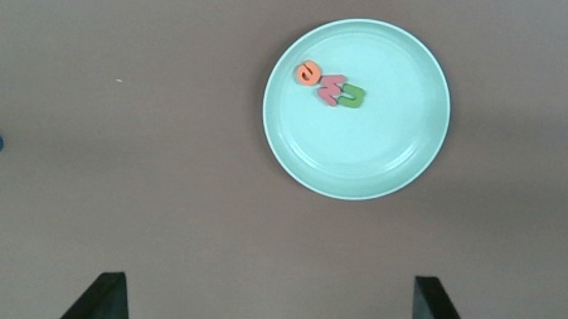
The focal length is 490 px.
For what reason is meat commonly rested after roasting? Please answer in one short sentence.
Resting helps the meat retain its juices when it is carved.

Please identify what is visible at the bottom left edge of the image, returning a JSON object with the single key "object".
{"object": "dark gripper finger"}

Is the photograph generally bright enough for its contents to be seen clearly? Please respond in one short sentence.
Yes, the lighting is adequate and the contents are clearly visible.

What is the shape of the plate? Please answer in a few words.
Round, or circular.

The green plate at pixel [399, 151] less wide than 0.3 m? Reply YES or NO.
YES

